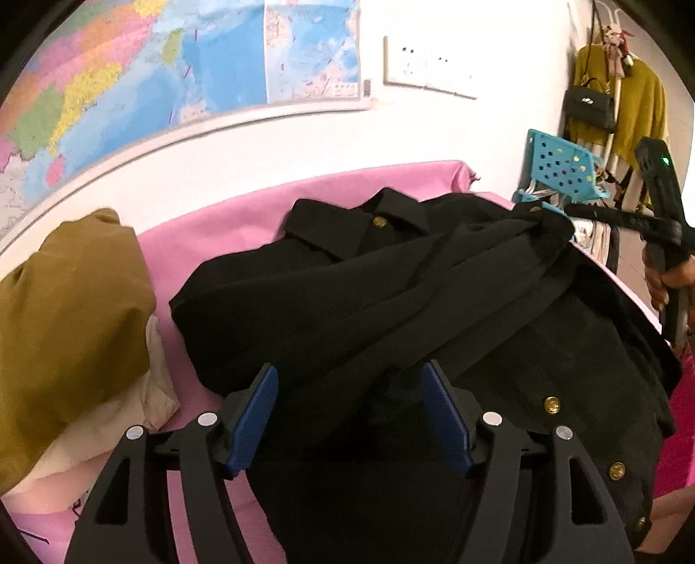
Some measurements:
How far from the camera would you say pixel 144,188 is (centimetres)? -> 23.4 cm
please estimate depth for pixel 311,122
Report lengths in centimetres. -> 30.2 cm
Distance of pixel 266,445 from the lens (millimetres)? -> 127 mm
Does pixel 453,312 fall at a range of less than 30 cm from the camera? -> Yes
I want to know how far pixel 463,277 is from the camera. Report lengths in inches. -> 7.4 in
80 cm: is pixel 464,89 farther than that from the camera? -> No
